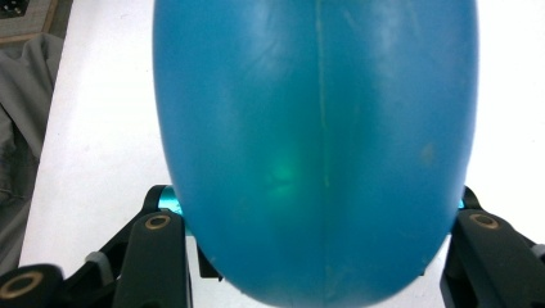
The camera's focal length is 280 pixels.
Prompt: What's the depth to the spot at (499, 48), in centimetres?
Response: Roughly 22.2 cm from the viewpoint.

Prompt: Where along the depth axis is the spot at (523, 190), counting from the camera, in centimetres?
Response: About 18.0 cm.

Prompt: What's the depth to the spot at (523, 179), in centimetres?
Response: The depth is 18.2 cm.

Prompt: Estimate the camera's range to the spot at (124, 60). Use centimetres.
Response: I'd say 25.9 cm.

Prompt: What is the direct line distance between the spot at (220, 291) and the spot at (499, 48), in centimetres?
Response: ~27.9 cm

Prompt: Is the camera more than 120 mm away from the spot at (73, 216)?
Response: Yes.

